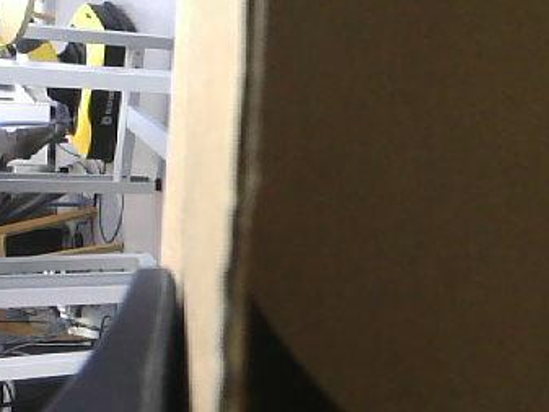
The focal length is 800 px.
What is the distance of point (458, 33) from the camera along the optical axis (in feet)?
0.288

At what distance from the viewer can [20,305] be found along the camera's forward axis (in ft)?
5.727

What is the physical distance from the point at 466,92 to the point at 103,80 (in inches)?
63.77

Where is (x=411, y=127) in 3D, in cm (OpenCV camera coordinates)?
(1.5, -0.9, 8.9)

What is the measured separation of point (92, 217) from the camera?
3.056 meters

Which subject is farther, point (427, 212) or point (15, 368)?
point (15, 368)

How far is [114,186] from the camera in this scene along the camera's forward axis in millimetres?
2555

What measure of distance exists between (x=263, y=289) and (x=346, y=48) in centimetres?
2.7

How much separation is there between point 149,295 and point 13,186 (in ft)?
8.215

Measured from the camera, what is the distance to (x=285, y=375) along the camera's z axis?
3.47 inches

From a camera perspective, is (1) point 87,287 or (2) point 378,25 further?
(1) point 87,287

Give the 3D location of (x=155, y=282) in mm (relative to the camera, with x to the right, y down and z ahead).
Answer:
(-16, 10, 109)

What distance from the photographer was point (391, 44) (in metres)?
0.087

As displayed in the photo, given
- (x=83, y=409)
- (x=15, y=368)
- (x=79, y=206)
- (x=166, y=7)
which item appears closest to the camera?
(x=83, y=409)

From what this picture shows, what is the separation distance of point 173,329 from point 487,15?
5.1 centimetres

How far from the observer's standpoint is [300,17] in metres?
0.087

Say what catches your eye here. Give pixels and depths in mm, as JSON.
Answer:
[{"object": "board", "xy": [483, 88], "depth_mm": 89}]

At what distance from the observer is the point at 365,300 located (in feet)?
0.274
